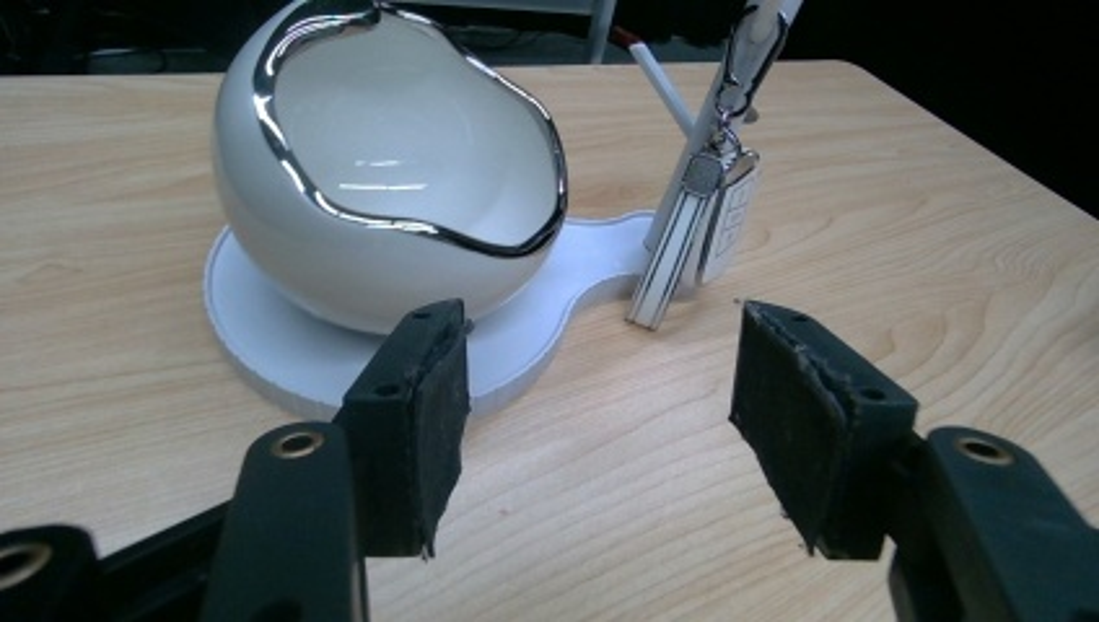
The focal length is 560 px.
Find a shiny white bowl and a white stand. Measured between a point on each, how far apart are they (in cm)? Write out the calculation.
Shiny white bowl: pixel (390, 156), depth ~ 26.2 cm
White stand: pixel (299, 356), depth ~ 22.6 cm
Offset in the image plane ~ 9.4 cm
Depth offset = 26.2 - 22.6 = 3.6 cm
Distance = sqrt(offset in the image plane**2 + depth offset**2) = sqrt(9.4**2 + 3.6**2) = 10.1 cm
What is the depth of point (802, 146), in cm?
47.4
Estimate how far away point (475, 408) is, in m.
0.23
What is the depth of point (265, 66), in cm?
17.0
